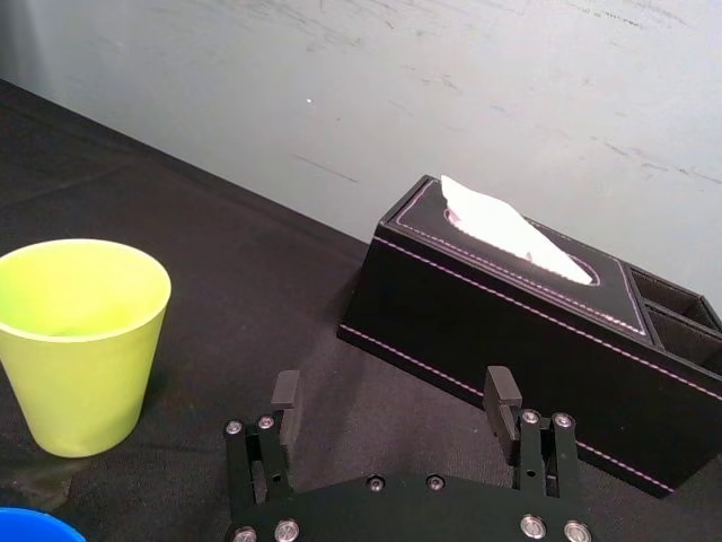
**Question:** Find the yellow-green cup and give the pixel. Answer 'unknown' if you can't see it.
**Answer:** column 78, row 346

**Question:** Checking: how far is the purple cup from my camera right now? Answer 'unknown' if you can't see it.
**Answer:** unknown

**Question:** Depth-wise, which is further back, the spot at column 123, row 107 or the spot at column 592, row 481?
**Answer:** The spot at column 123, row 107.

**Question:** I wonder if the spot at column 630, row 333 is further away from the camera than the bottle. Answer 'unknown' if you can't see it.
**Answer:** unknown

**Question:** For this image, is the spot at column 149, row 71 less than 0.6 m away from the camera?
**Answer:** No.

